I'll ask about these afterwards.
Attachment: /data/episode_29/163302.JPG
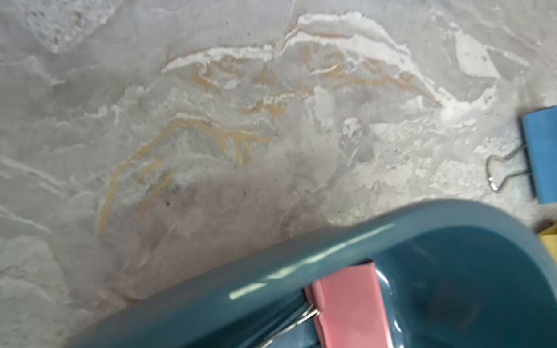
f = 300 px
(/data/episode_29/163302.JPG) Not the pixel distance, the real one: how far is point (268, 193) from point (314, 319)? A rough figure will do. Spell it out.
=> five centimetres
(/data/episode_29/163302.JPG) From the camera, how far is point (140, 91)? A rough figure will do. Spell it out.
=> ten centimetres
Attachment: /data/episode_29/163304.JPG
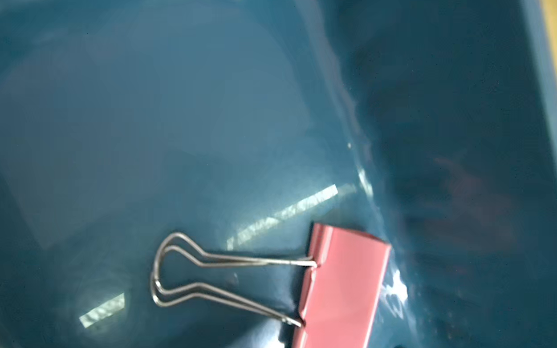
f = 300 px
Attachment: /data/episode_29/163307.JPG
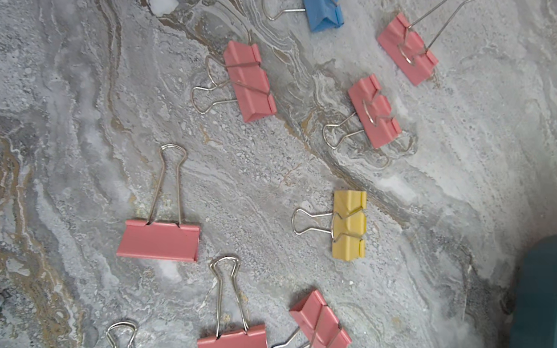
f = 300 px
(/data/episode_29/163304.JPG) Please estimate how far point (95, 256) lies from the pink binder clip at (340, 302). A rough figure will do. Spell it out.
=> eight centimetres
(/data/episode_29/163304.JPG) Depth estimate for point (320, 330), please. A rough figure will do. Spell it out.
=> ten centimetres
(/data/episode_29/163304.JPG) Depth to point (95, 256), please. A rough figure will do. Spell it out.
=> nine centimetres
